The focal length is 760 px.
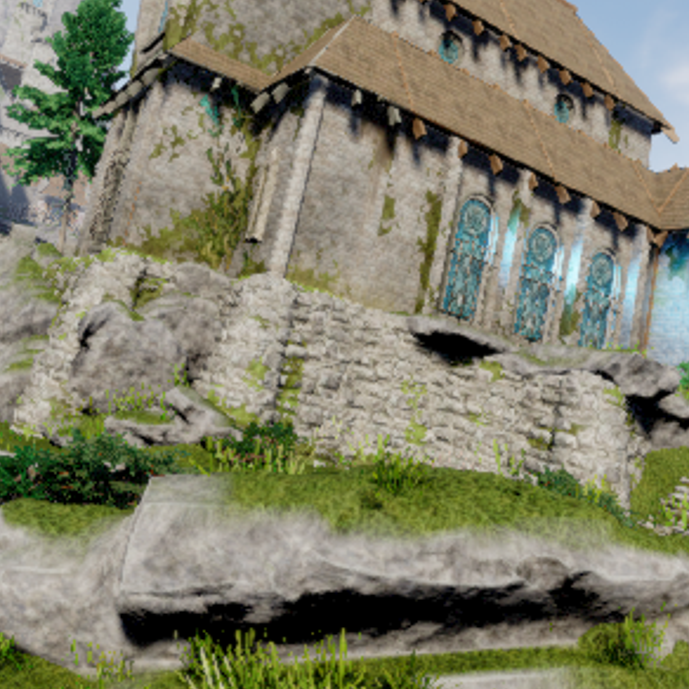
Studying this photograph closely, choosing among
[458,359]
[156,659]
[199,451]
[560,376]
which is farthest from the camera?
[458,359]

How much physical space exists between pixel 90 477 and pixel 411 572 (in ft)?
17.5

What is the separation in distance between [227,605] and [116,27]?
1065 inches

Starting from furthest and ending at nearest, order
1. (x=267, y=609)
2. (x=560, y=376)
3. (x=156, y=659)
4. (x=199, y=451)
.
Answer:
(x=560, y=376) → (x=199, y=451) → (x=156, y=659) → (x=267, y=609)

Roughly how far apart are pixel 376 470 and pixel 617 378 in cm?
1094

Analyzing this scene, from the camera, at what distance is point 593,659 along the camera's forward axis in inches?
352

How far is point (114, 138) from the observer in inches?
956

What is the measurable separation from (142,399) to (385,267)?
766 centimetres

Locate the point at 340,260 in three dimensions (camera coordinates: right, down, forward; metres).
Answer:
(-0.13, -2.41, 20.66)

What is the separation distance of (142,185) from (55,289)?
5411mm

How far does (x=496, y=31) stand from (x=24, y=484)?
23.3 meters

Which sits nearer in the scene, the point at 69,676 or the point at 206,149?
the point at 69,676

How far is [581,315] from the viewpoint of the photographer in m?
25.9

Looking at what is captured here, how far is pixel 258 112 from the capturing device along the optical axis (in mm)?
22282

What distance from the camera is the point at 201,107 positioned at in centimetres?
2128

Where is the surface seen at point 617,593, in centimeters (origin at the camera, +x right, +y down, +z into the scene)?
(303, 271, 903)

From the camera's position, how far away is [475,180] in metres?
23.2

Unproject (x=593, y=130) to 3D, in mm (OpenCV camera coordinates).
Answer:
(10046, -8795, 30225)

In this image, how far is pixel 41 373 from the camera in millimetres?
18533

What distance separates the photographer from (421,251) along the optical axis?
2216 cm

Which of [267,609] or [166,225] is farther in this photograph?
[166,225]

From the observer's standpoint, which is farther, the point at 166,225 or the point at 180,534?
the point at 166,225

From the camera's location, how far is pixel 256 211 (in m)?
20.9
